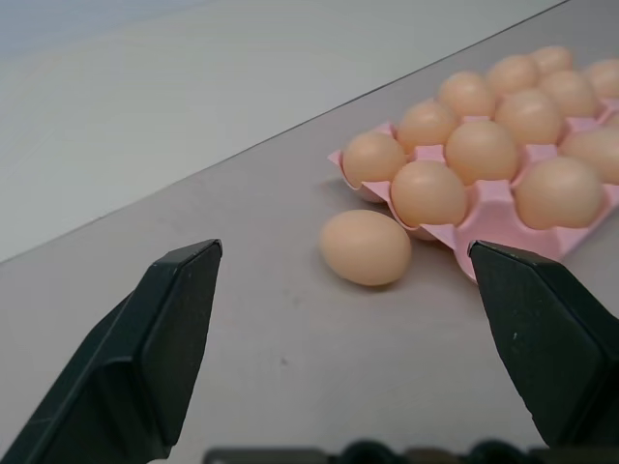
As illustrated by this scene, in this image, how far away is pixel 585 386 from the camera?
62 millimetres

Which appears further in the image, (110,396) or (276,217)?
(276,217)

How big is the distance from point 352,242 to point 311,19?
41.7 cm

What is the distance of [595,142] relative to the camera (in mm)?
208

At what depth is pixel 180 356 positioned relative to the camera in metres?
0.074

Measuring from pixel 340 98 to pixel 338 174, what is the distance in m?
0.109

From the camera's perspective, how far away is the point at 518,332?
0.265 ft

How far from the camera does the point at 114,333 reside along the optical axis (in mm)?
64

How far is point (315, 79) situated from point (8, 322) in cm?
31.0

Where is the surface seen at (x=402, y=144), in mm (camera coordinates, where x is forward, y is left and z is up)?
(244, -60, 57)

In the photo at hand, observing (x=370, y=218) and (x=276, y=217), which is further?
(x=276, y=217)

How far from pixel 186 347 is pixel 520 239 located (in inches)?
7.21

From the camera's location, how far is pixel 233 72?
39.5 cm

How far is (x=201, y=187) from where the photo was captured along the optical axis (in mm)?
268

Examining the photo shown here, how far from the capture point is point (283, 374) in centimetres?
16.9

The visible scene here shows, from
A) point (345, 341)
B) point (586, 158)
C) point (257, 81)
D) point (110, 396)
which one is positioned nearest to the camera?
point (110, 396)

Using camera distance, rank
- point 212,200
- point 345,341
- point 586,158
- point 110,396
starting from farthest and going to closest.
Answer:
point 212,200 > point 586,158 > point 345,341 > point 110,396

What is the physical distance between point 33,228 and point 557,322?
0.288 m

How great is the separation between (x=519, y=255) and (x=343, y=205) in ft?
0.552

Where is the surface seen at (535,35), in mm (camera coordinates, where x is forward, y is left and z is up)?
(420, -252, 221)

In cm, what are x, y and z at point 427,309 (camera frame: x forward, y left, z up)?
(18.8, -5.8, -3.8)

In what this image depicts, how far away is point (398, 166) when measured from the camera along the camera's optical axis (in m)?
0.222

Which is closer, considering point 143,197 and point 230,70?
point 143,197
